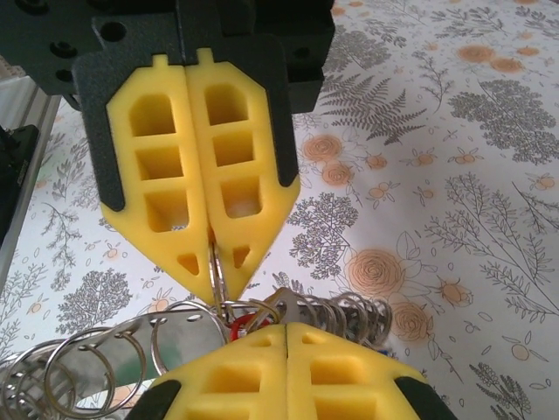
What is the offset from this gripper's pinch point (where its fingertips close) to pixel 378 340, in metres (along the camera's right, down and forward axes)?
(0.061, 0.048, 0.125)

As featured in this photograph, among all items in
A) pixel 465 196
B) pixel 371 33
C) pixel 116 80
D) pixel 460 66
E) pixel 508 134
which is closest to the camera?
pixel 116 80

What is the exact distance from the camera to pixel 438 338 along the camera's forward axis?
8.56 inches

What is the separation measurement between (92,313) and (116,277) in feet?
0.108

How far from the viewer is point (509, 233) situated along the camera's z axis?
255 mm

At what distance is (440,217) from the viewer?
274mm

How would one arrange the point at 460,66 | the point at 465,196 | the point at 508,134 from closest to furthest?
the point at 465,196, the point at 508,134, the point at 460,66

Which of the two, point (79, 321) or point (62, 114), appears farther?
point (62, 114)

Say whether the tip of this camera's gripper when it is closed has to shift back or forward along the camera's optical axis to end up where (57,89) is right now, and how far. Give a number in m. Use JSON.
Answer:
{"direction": "forward", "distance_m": 0.019}

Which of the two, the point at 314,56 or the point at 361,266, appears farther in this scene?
the point at 361,266

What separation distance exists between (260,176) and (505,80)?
1.304ft

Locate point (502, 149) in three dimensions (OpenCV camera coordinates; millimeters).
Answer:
(201, -55, 308)

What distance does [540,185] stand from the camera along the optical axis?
0.276 metres

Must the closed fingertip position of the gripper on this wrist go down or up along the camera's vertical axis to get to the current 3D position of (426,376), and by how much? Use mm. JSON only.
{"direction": "down", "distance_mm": 65}

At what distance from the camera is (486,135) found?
32.2 cm

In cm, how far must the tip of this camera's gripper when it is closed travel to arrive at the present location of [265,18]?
10.2

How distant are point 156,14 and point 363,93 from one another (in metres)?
0.348

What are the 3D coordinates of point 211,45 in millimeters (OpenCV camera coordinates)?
(-18, -41, 85)

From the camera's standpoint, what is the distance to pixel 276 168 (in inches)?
3.53

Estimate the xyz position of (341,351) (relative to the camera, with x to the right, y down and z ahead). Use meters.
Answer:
(0.013, 0.030, 0.073)

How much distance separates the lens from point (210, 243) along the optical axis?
3.50 inches

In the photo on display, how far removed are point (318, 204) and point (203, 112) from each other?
22.6cm

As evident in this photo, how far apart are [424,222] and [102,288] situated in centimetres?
27.2

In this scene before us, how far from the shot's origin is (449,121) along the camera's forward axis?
1.126ft

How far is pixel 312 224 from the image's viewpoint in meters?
0.291

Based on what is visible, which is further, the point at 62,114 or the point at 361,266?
the point at 62,114
